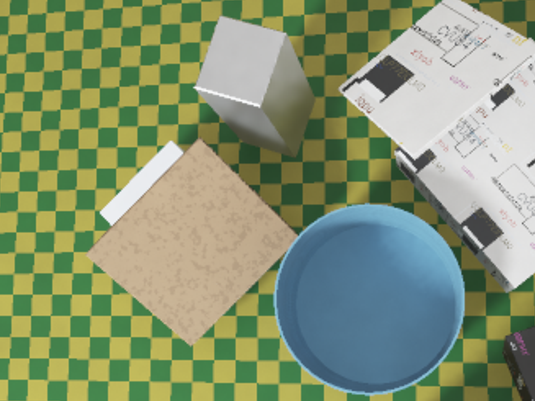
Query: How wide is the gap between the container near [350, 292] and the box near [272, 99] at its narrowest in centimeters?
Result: 6 centimetres
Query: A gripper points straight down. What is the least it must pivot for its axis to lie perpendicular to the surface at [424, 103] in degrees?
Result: 31°
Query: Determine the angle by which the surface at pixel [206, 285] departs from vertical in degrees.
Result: 63°
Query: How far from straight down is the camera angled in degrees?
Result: 18°
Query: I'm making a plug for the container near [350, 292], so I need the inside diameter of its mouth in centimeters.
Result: 10 centimetres
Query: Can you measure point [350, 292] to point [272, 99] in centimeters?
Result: 13 centimetres
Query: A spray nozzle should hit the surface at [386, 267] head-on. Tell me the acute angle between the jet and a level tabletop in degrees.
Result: 90°
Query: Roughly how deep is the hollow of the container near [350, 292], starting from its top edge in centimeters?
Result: 6 centimetres
